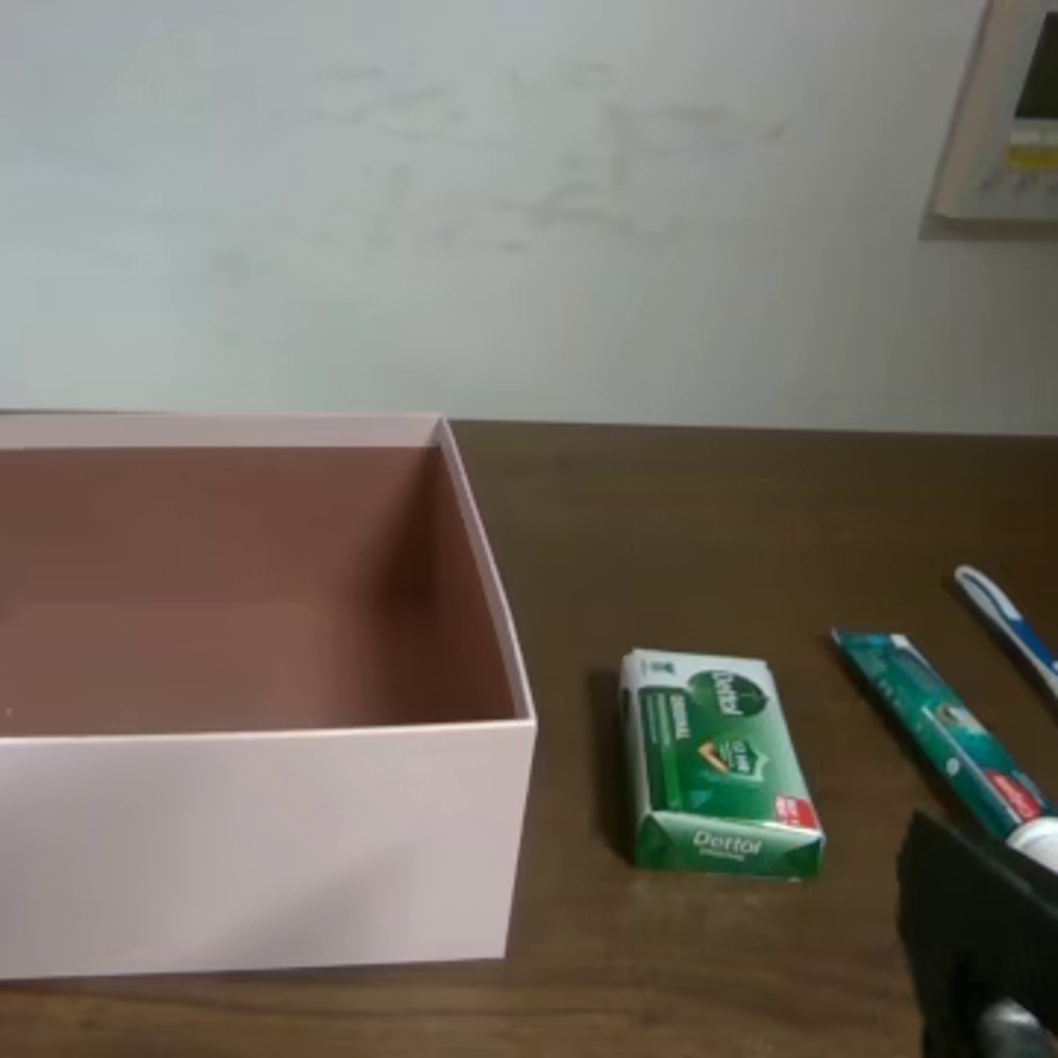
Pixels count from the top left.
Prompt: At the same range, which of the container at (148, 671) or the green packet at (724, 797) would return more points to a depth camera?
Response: the container

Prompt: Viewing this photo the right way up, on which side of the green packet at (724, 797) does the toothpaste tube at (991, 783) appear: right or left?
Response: right

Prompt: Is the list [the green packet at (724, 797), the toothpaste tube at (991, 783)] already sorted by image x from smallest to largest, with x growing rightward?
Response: yes

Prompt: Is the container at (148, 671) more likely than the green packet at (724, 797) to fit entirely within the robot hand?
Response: no

